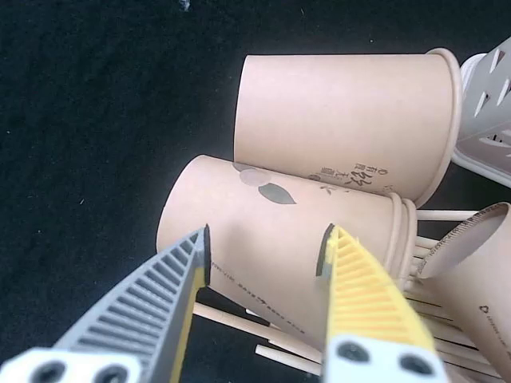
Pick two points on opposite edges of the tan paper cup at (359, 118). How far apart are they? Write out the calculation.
True span: about 9.0 cm
Endpoints: (238, 104), (457, 130)
Apparent span = sqrt((457 - 238)^2 + (130 - 104)^2) = 221 px
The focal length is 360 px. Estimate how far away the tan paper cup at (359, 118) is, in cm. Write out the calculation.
Distance from the camera = focal length * true span / apparent span = 360 * 9.0 / 221 = 14.7 cm
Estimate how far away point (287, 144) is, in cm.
16.0
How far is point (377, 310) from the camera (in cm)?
8.9
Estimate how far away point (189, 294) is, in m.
0.105
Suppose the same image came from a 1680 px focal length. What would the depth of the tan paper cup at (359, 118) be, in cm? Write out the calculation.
Distance from the camera = focal length * true span / apparent span = 1680 * 9.0 / 221 = 68.4 cm
